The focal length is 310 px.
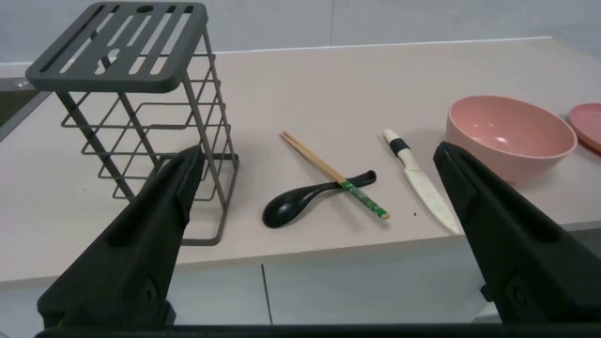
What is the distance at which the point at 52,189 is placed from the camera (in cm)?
40.8

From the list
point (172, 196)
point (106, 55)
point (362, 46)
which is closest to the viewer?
point (172, 196)

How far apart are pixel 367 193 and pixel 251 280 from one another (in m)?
0.182

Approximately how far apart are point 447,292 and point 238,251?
1.120 feet

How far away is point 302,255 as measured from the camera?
1.099ft

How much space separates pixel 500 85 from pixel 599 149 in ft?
0.772

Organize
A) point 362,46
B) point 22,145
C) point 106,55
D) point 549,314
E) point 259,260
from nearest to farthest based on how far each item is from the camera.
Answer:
point 549,314 → point 106,55 → point 259,260 → point 22,145 → point 362,46

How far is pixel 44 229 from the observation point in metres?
0.360

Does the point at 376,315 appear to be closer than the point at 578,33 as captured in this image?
Yes

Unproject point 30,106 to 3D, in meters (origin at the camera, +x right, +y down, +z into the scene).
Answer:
(-0.494, -0.122, 0.563)

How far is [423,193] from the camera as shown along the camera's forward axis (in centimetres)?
38.8

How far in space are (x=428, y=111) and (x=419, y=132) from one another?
0.258 feet

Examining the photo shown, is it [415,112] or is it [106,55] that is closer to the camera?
[106,55]

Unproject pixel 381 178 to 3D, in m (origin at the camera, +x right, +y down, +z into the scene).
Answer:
(0.113, 0.008, 0.419)

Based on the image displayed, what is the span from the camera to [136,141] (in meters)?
0.477

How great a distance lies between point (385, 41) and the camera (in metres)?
0.790

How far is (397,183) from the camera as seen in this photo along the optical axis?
0.411 meters

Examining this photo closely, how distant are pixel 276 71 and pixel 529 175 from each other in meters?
0.503

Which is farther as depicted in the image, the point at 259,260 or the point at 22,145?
the point at 22,145

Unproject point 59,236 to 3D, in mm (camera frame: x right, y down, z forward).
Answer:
(-276, 73, 353)

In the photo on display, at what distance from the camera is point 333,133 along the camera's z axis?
0.498 meters

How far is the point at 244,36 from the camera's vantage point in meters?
0.738

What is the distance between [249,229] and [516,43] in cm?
89.5
